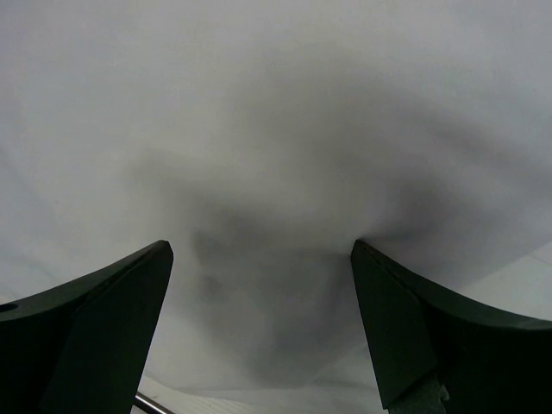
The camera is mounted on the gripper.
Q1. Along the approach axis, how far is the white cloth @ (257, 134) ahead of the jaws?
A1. 3.4 centimetres

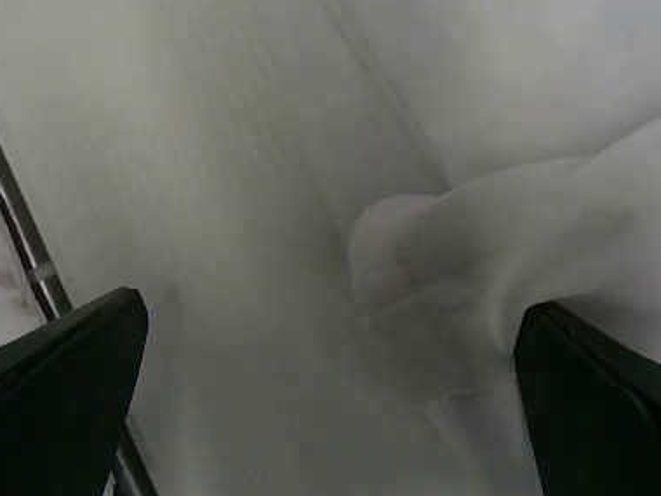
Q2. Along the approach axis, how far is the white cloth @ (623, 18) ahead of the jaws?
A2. 3.4 centimetres

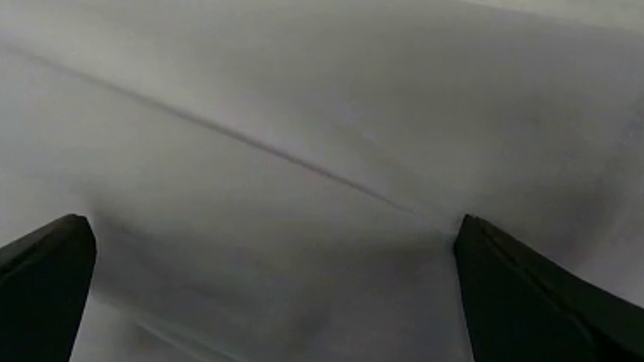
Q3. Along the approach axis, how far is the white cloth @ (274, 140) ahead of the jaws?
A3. 1.7 centimetres

